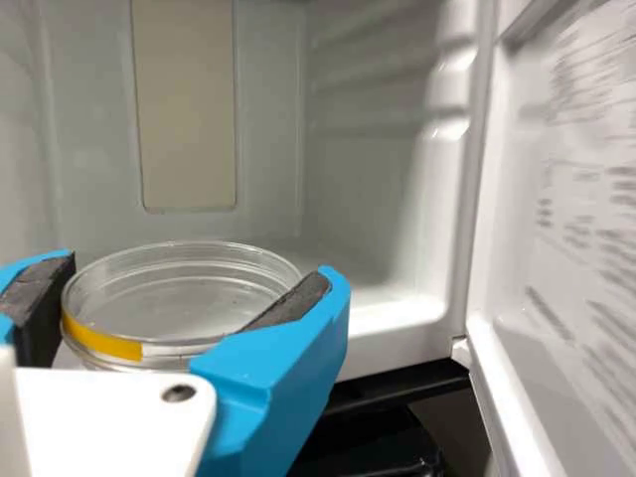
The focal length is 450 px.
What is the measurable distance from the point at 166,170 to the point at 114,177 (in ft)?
0.160

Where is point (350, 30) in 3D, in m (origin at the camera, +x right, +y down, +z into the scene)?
(0.029, -0.184, 0.398)

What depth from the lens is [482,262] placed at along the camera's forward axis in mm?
290

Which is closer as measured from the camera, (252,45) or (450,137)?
(450,137)

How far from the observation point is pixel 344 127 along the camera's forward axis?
1.378 feet

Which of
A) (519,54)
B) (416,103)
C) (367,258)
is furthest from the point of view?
(367,258)

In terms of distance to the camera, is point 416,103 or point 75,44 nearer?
point 416,103

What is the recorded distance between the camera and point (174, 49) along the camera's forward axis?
43.4cm

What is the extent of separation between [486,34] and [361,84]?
13.8 cm

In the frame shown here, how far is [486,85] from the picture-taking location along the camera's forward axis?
273 millimetres

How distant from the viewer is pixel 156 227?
1.531 ft

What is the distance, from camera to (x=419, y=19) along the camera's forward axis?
0.311m

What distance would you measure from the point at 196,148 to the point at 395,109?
0.715 feet

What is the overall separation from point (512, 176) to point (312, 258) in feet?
0.722

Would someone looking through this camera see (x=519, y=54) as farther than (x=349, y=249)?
No

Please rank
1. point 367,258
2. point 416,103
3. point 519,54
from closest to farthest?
point 519,54 → point 416,103 → point 367,258

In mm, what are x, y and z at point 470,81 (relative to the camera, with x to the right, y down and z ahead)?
(93, -95, 276)

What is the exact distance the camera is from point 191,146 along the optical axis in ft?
1.510

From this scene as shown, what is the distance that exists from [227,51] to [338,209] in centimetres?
19.4

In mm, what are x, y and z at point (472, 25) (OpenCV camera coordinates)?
(92, -126, 267)

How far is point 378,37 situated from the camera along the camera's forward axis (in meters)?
0.360

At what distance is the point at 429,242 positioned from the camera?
0.317 metres

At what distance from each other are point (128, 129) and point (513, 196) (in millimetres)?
353
